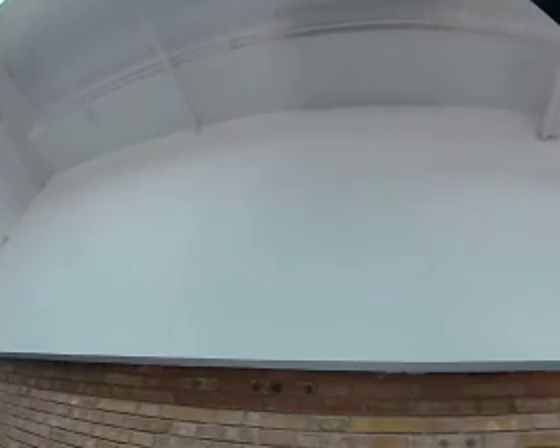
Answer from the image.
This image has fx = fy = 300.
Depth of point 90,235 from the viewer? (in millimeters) 1748 millimeters
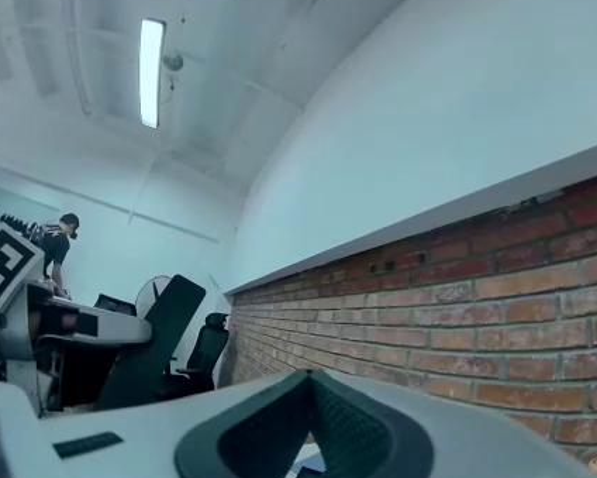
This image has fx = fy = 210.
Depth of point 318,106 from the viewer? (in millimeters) 1599 millimeters
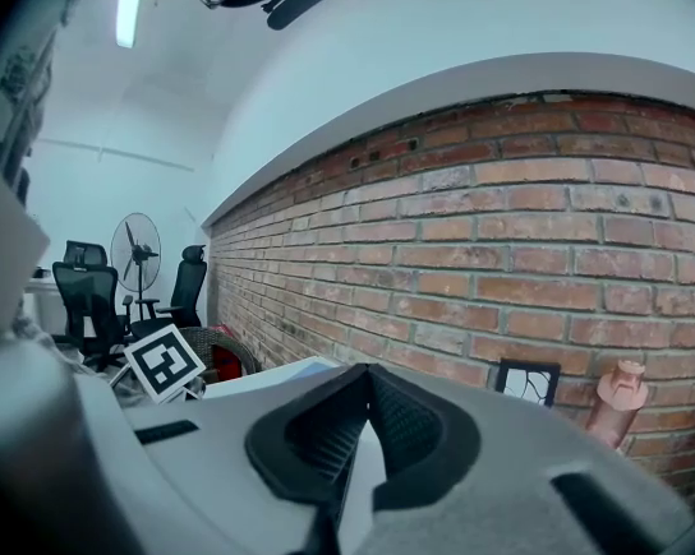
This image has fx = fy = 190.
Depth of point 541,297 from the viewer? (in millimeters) 240 millimeters
